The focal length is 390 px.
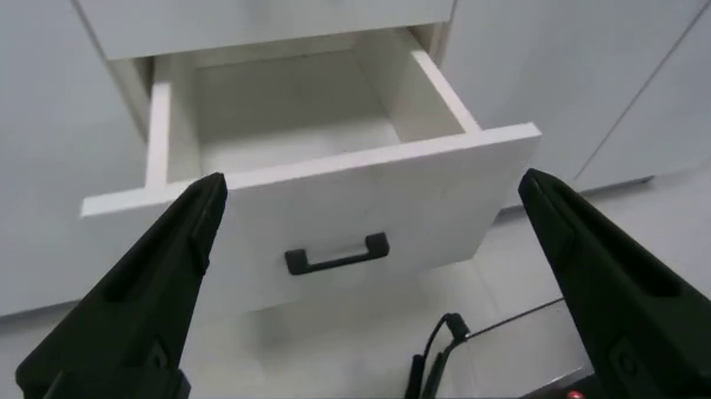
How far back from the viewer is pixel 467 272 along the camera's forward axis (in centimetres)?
81.8

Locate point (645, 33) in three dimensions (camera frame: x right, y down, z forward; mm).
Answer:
(407, -233, 557)

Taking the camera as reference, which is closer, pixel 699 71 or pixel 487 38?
pixel 487 38

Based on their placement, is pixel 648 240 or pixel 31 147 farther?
pixel 648 240

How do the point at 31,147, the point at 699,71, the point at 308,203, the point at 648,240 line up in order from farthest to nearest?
the point at 648,240 → the point at 699,71 → the point at 31,147 → the point at 308,203

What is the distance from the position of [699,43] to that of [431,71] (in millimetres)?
471

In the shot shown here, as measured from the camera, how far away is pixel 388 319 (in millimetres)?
742

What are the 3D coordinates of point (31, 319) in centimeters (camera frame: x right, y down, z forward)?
(-60.9, 22.5, 70.7)

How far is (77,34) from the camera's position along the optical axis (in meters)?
0.355

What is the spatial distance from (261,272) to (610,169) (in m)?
0.777

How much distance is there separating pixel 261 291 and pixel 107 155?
0.252 meters

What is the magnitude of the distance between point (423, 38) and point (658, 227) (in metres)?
0.832

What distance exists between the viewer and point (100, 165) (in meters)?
0.459

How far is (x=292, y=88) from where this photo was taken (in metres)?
0.638

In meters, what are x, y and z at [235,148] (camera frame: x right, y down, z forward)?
(-0.169, -0.071, 0.542)

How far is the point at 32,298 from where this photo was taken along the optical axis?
60.0cm

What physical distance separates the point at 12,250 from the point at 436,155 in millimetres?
581

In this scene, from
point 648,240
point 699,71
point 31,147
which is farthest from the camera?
point 648,240

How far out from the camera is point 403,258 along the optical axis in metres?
0.426

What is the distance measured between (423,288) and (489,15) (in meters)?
0.514

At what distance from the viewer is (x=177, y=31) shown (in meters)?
0.377

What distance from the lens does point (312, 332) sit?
2.347 feet

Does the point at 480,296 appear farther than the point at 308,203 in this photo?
Yes
